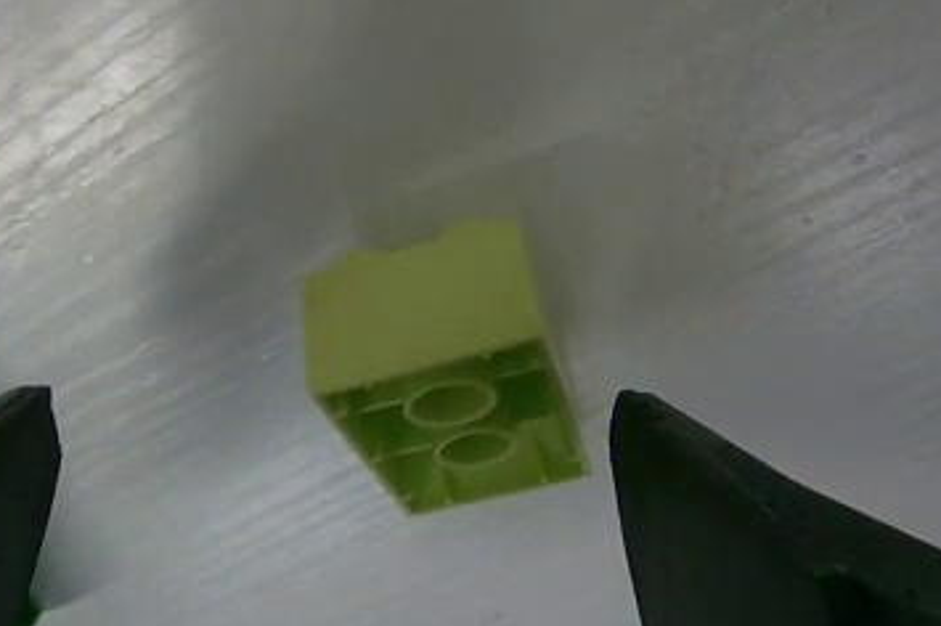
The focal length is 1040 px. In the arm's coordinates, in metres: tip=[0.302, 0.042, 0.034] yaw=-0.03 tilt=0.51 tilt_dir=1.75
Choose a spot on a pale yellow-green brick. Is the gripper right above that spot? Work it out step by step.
Pale yellow-green brick: pixel (441, 367)
Going straight down, the gripper lands at: (329, 417)
Error right in the picture ≈ 0.016 m
Error up in the picture ≈ 0.011 m
Picture right, in the arm's axes = (cos(yaw), sin(yaw)) = (cos(-0.03), sin(-0.03)) = (1.000, -0.030)
Picture up, in the arm's axes = (-sin(yaw), cos(yaw)) = (0.030, 1.000)
Move = error right * picture right + error up * picture up = 0.016 * (1.000, -0.030) + 0.011 * (0.030, 1.000) = (0.016, 0.011) m
Target = tip + move = (0.302, 0.042) + (0.016, 0.011) = (0.318, 0.053) m
Distance to move = sqrt(0.016^2 + 0.011^2) = 0.019 m
Lined up (within 0.02 m)? 0.019 < 0.02, so yes
